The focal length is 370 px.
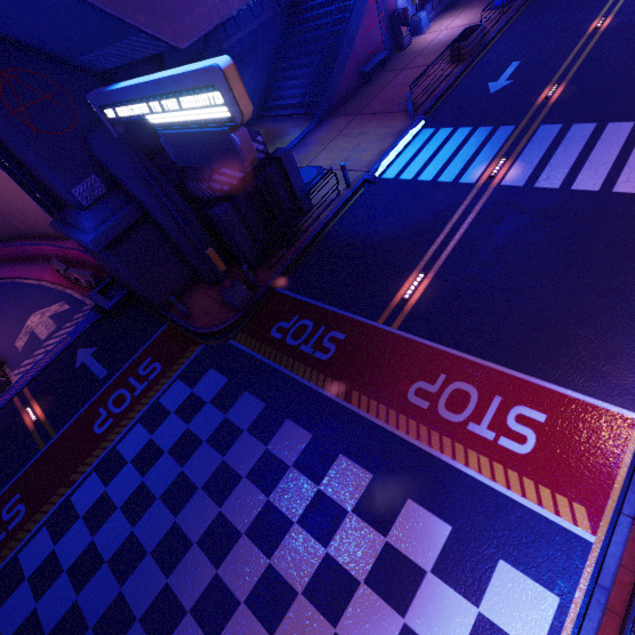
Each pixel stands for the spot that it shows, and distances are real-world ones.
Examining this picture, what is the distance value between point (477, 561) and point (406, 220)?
10.5 metres

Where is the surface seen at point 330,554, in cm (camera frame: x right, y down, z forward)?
(26, 491, 744)

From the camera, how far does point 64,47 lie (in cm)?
946

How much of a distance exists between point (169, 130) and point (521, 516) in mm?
10095

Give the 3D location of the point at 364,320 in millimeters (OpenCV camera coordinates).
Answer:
(1419, 103, 11168)

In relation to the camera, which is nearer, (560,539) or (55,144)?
(560,539)

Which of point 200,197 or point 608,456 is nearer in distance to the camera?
point 608,456

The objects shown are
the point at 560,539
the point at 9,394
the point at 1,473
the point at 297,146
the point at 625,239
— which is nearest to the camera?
the point at 560,539

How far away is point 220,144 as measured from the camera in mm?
6609

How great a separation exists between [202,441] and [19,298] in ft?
60.4

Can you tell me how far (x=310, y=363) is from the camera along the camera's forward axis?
10.8 metres

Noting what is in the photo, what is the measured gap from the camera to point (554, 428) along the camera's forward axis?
7.65m

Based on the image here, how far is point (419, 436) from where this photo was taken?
8.40 metres

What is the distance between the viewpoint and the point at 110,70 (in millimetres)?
10870

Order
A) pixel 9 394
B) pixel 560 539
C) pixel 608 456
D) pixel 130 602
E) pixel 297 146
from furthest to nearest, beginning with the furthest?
pixel 297 146
pixel 9 394
pixel 130 602
pixel 608 456
pixel 560 539

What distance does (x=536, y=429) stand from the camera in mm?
7743

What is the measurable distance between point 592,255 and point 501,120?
8.55 meters

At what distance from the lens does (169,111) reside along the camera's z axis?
6903 millimetres

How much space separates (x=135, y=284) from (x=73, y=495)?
7604 mm

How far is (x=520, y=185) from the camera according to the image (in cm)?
1272

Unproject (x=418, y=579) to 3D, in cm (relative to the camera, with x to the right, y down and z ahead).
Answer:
(187, 488, 673)

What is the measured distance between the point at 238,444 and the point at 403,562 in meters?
4.93

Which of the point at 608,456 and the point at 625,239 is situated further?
the point at 625,239
